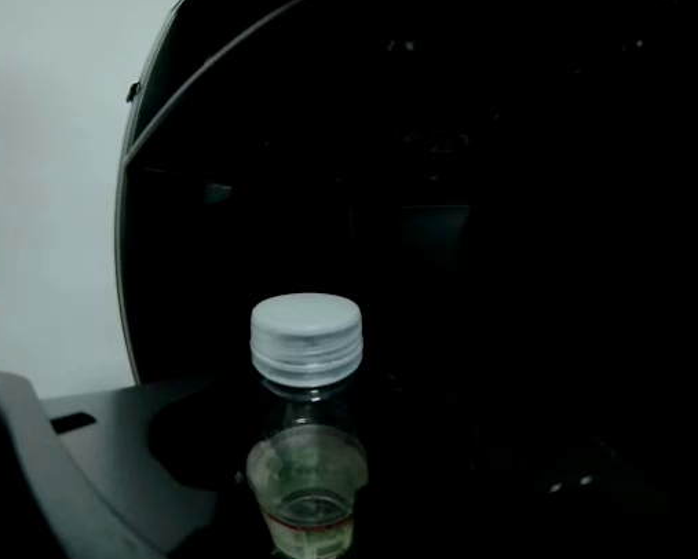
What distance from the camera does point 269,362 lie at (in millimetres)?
74

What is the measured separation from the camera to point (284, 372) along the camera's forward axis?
74 millimetres

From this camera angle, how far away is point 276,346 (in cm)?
7.3

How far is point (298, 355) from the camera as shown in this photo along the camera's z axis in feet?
0.240

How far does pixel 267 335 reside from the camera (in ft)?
0.239

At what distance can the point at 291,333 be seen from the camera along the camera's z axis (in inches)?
2.84

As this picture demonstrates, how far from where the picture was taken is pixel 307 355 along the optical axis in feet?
0.241

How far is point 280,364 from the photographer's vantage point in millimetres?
74

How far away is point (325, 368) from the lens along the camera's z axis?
7.7cm
